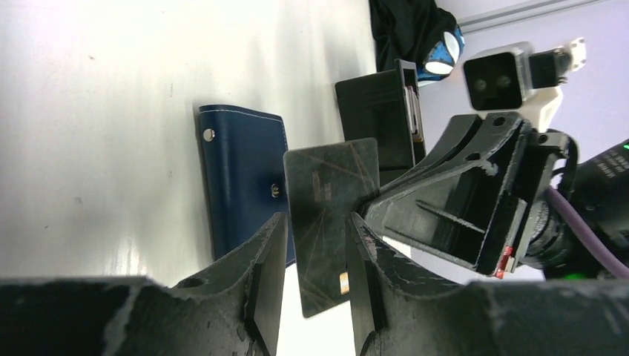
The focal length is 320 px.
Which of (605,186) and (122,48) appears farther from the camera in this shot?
(605,186)

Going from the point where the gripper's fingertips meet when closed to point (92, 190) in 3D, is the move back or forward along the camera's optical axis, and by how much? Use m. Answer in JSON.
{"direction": "back", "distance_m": 0.024}

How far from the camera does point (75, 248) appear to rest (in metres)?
0.119

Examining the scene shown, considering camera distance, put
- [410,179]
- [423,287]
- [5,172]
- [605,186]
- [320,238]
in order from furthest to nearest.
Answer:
[605,186], [410,179], [320,238], [5,172], [423,287]

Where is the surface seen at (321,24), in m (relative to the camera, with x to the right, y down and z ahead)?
(0.002, -0.169, 0.349)

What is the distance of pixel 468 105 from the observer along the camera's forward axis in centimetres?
74.3

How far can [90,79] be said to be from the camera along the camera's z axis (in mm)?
128

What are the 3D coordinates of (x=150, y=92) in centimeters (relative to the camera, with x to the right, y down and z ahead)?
(-8.1, -4.1, 15.2)

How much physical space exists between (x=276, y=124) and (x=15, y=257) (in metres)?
0.152

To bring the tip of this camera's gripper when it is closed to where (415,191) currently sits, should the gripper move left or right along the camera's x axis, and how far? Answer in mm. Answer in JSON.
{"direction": "right", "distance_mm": 55}

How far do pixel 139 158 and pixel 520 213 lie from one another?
0.680 feet

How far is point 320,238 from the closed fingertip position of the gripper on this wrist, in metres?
0.018

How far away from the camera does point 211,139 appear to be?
6.70 inches

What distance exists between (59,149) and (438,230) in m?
0.187

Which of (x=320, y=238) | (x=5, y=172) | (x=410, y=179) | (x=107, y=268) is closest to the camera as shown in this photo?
(x=5, y=172)

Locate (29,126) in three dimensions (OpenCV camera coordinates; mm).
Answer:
(-99, -18, 109)

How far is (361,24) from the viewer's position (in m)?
0.489

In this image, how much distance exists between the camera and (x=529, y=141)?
19.7cm

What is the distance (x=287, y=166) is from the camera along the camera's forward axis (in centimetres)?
15.0

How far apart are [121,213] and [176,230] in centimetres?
2.9

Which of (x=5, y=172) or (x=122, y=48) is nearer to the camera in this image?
(x=5, y=172)

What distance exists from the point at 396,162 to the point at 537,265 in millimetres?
162

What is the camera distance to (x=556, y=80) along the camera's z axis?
8.24 inches

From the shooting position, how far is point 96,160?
12.7 cm

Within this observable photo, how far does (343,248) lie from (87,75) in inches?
5.40

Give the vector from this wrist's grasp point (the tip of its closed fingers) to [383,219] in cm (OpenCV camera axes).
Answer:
(3.6, 0.3, 2.2)

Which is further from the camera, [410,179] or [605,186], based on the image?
[605,186]
